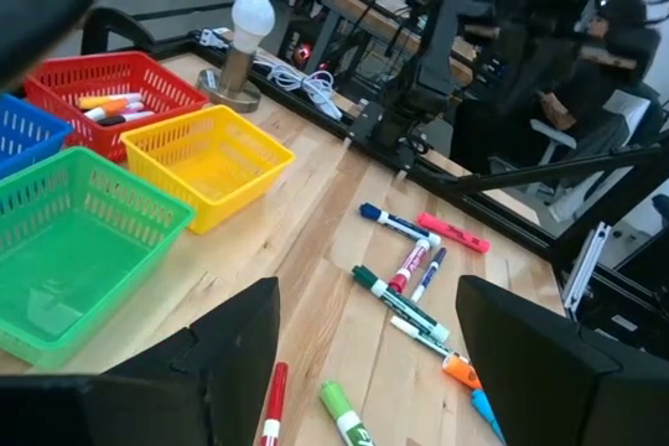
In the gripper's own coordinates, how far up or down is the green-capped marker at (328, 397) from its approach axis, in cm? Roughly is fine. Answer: down 18 cm
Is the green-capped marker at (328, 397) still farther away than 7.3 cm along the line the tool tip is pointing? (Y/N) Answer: Y
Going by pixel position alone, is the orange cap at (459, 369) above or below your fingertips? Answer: below
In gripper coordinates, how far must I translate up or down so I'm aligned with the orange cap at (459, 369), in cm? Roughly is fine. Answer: down 21 cm
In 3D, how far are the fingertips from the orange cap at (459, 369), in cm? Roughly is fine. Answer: 33 cm
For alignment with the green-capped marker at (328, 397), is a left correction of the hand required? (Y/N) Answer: Y
